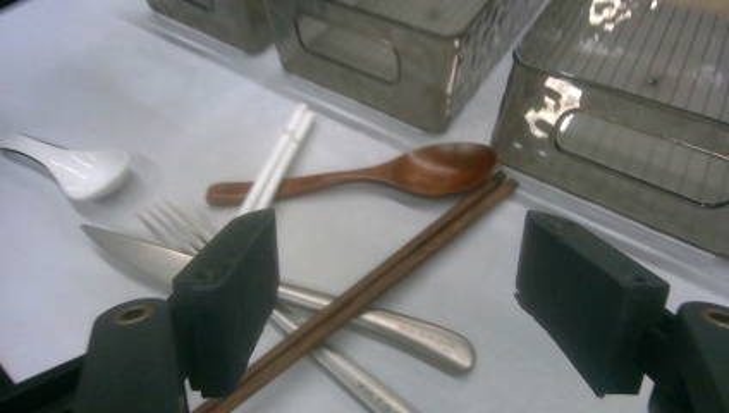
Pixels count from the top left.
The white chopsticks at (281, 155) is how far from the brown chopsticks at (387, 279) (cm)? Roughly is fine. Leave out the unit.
11
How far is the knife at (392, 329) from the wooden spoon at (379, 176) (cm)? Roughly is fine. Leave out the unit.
9
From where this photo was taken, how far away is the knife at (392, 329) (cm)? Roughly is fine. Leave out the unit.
19
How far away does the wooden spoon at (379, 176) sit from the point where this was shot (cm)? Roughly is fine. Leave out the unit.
24
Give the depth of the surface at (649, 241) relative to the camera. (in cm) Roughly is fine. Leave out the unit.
21
